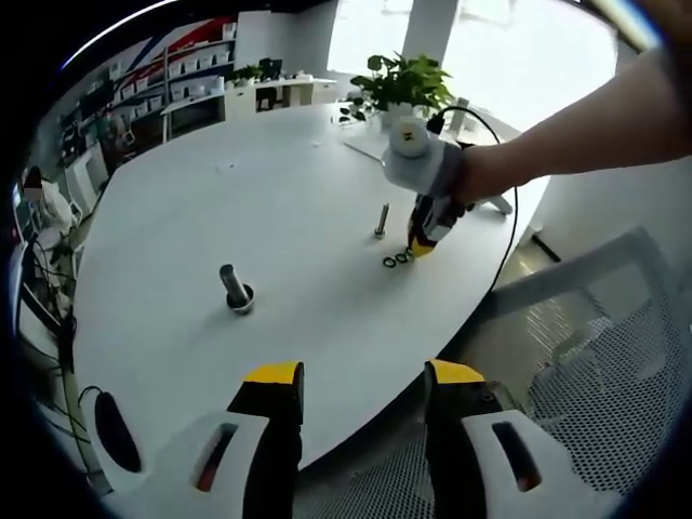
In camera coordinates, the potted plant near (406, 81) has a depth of 665 millimeters.
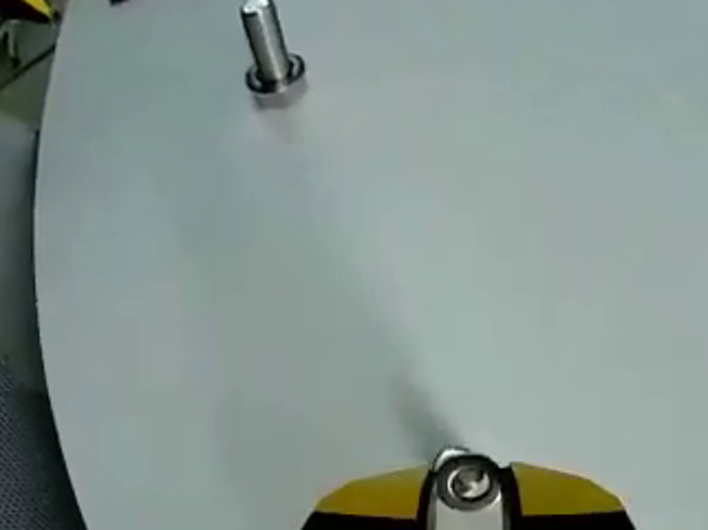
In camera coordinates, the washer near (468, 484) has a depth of 118 millimeters.
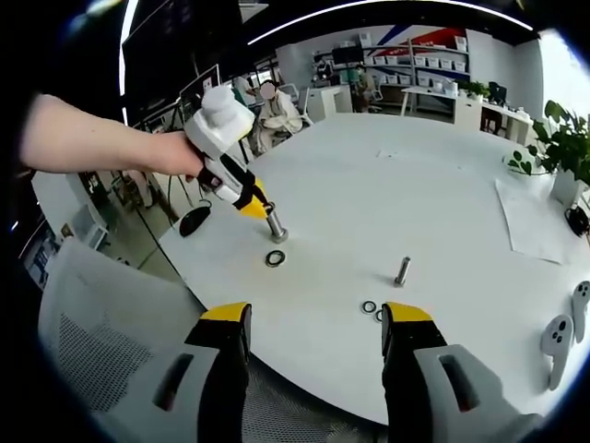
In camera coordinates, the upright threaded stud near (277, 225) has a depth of 345 millimeters.
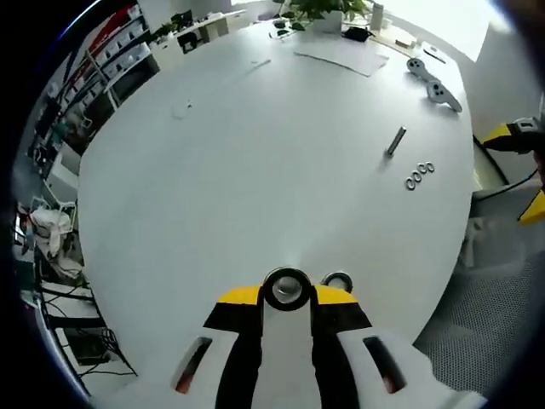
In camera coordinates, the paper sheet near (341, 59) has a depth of 363 millimeters.
